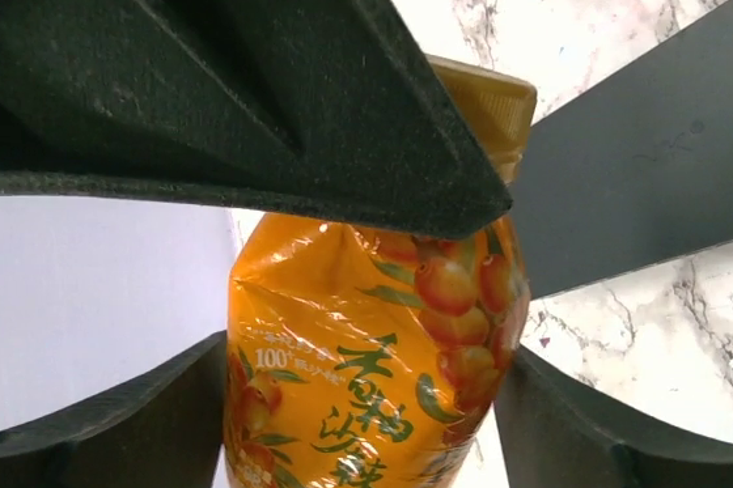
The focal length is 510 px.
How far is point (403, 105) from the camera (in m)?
0.074
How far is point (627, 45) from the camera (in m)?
0.279
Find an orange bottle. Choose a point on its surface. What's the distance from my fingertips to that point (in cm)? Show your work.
Where the fingertips would meet: at (362, 346), depth ≈ 14.9 cm
Orange bottle: at (373, 339), depth ≈ 9.8 cm
Forward = object depth - fingertip depth = 9.8 - 14.9 = -5.1 cm
Right of the fingertips ≈ 0.5 cm
Down from the fingertips ≈ -0.8 cm
Total distance = √(forward² + right² + down²) = √((-5.1)² + 0.5² + (-0.8)²) = 5.2 cm
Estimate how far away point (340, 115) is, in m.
0.074
